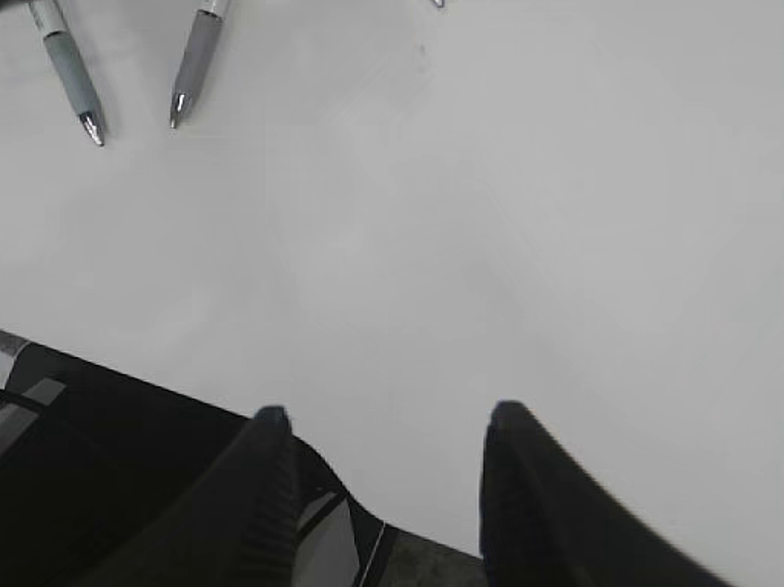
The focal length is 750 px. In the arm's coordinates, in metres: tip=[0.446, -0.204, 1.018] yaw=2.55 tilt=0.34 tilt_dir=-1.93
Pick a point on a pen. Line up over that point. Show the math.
Pen: at (206, 14)
Going straight down, the gripper lands at: (413, 273)
Error right in the picture ≈ -0.096 m
Error up in the picture ≈ 0.119 m
Picture right, in the arm's axes = (cos(yaw), sin(yaw)) = (cos(2.55), sin(2.55)) = (-0.830, 0.558)
Picture up, in the arm's axes = (-sin(yaw), cos(yaw)) = (-0.558, -0.830)
Move = error right × picture right + error up × picture up = -0.096 × (-0.830, 0.558) + 0.119 × (-0.558, -0.830) = (0.013, -0.152) m
Target = tip + move = (0.446, -0.204) + (0.013, -0.152) = (0.459, -0.356) m
Length of the move = √(0.013² + (-0.152)²) = 0.153 m
Lined up already (within 0.02 m)? 0.153 ≥ 0.02, so no
